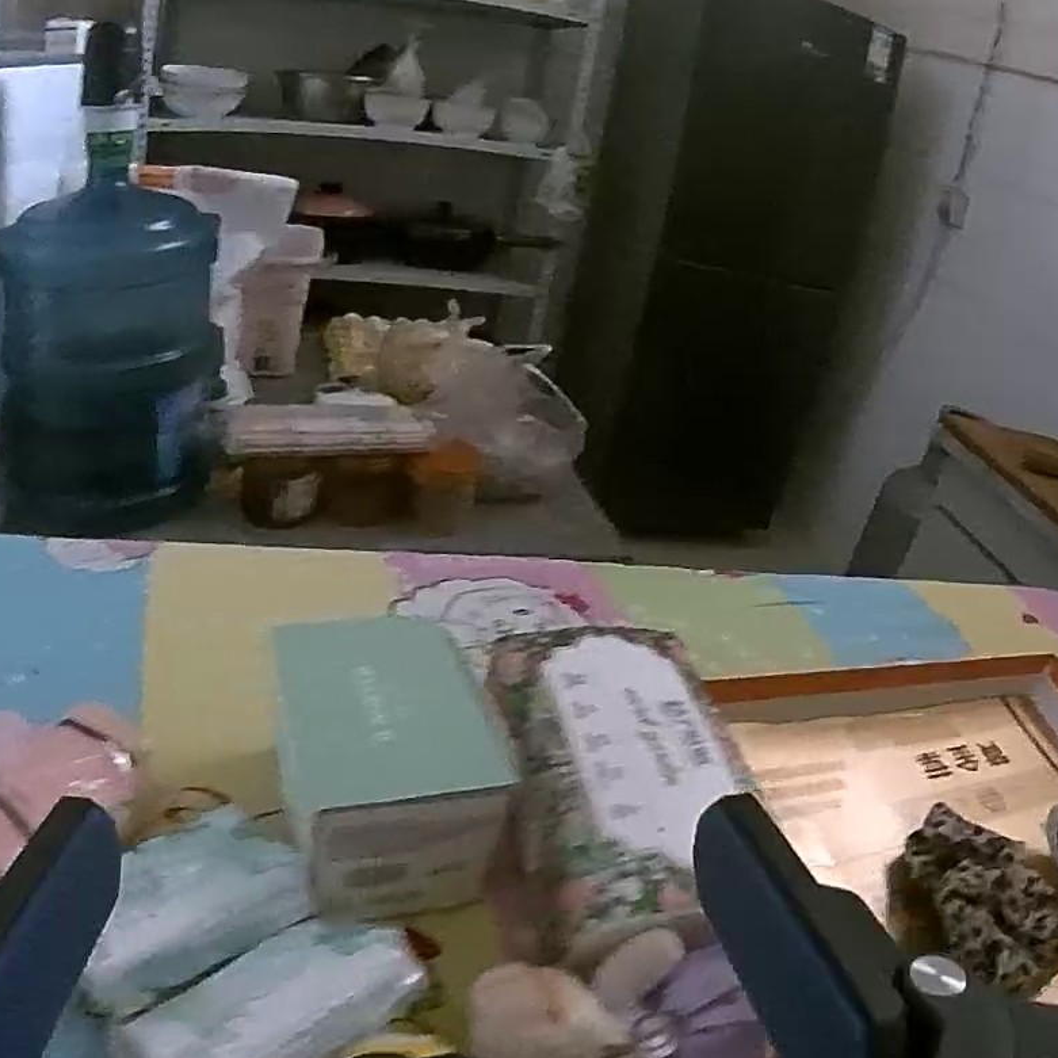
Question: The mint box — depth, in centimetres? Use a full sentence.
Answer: From the lens, the mint box is about 25.4 cm away.

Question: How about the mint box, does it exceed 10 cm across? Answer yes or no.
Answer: No

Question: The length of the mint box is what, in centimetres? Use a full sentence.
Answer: At its longest, the mint box measures roughly 10.7 cm.

